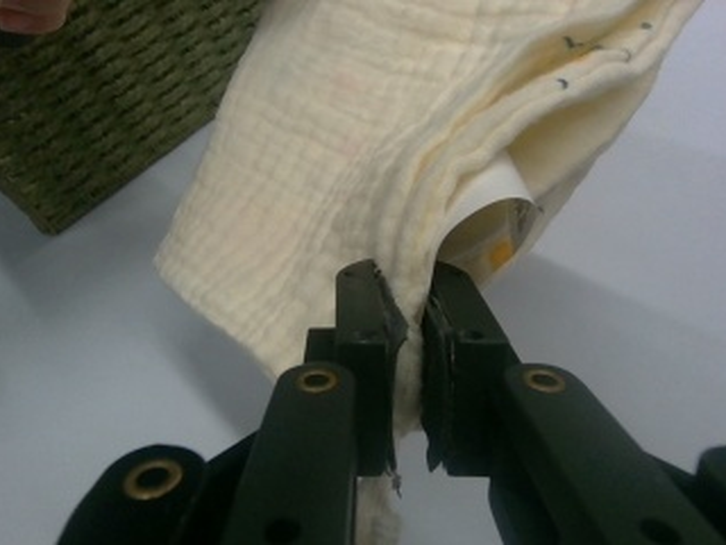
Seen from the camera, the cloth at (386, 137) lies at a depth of 14.2 cm.
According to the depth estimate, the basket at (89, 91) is 27.8 cm from the camera.
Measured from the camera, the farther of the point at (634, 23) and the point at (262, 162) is the point at (262, 162).
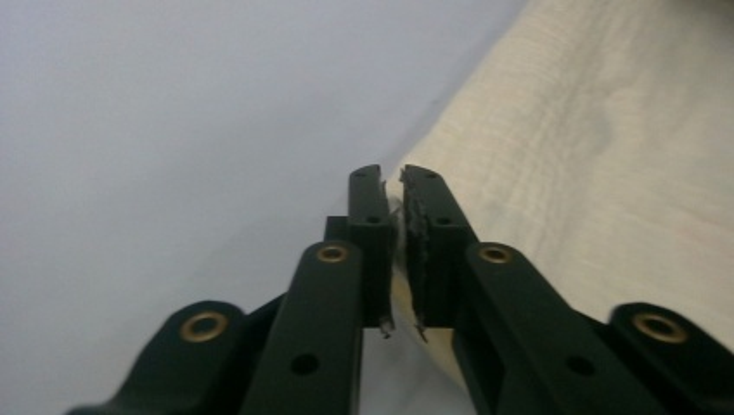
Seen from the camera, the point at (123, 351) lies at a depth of 10.8 cm.
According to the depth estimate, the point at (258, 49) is 17.4 cm from the camera.
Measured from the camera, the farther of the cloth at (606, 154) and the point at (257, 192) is the cloth at (606, 154).
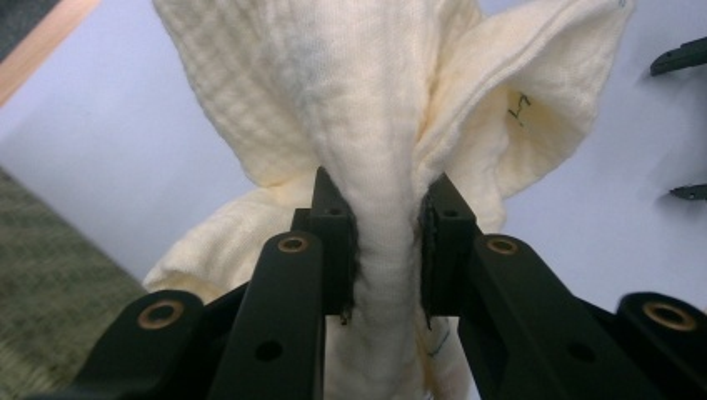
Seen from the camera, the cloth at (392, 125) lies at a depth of 8.5 cm.
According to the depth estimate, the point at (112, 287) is 22.7 cm from the camera.
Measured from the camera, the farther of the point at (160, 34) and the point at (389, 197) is the point at (160, 34).
